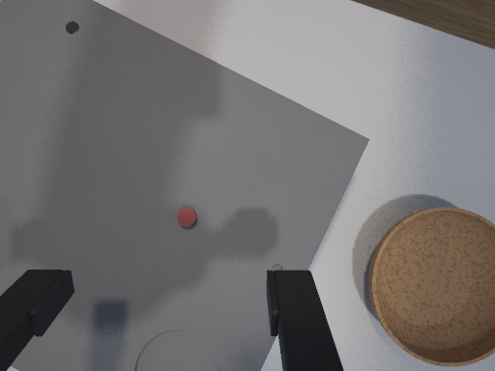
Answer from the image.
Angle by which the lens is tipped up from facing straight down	5 degrees
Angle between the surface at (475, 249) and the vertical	44 degrees
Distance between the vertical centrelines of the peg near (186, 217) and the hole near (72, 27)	0.123m
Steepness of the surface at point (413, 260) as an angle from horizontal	0 degrees
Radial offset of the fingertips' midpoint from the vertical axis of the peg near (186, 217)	0.021m
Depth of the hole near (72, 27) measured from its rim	0.009m
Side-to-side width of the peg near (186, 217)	0.010m
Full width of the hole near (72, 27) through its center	0.007m
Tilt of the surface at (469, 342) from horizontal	65 degrees
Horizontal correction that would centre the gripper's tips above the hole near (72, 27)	0.143m
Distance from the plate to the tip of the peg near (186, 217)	0.006m
